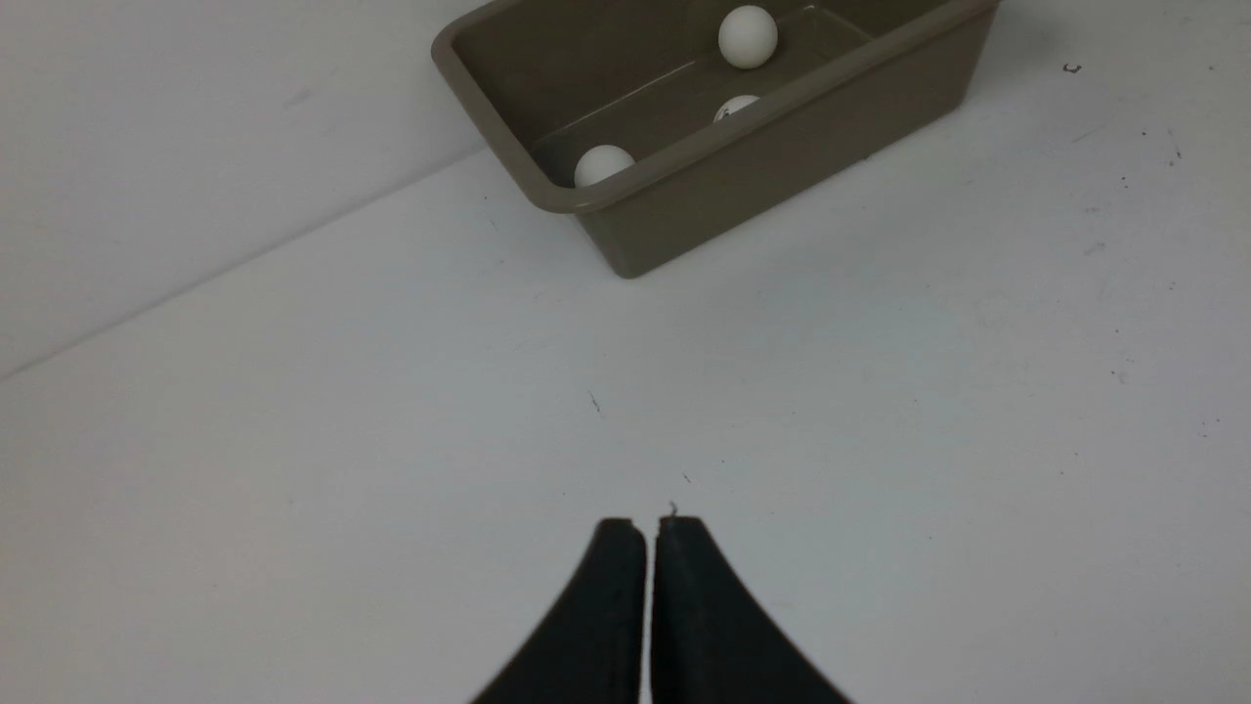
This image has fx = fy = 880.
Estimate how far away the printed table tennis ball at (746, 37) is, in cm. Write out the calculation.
Real size ≈ 3.9 cm
Endpoints: (718, 37), (777, 37)
Apparent size = 777 - 718 = 59 px
Depth = focal length × real size / apparent size = 880 × 3.9 / 59 = 58.2 cm
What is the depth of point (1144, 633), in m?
0.329
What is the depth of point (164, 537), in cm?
46.6
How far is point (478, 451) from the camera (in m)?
0.456
